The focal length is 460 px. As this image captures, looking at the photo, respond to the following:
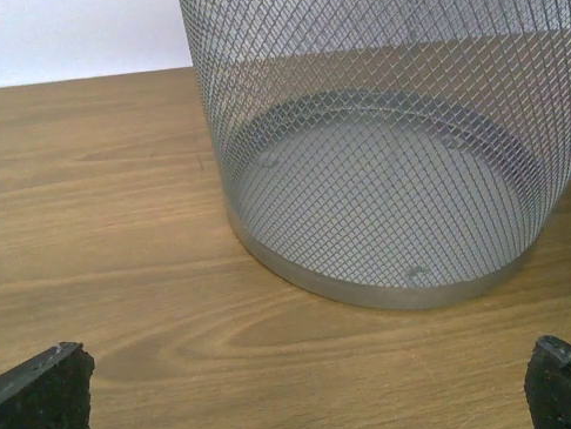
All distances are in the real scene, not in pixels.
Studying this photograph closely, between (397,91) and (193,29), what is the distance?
0.281ft

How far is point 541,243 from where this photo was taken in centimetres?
24.2

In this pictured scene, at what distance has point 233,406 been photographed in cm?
18.3

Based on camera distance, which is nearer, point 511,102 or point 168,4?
point 511,102

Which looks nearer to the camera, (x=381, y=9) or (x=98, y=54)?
(x=381, y=9)

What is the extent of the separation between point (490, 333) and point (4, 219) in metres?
0.266

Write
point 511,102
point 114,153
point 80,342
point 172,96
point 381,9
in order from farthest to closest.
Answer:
point 172,96, point 114,153, point 80,342, point 511,102, point 381,9

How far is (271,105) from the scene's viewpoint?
159 mm

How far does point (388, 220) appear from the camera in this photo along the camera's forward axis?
0.569ft

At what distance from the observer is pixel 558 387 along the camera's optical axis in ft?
0.266

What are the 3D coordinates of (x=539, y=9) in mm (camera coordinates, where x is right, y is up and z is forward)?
(69, 56, 121)

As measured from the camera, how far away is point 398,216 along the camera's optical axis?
0.171 m

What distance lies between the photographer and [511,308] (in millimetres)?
212

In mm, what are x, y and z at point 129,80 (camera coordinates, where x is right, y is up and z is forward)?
(-133, 115, 396)

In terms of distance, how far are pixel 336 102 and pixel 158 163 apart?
0.190 m

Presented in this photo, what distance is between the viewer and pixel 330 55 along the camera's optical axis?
0.133 meters

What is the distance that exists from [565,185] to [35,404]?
7.83 inches
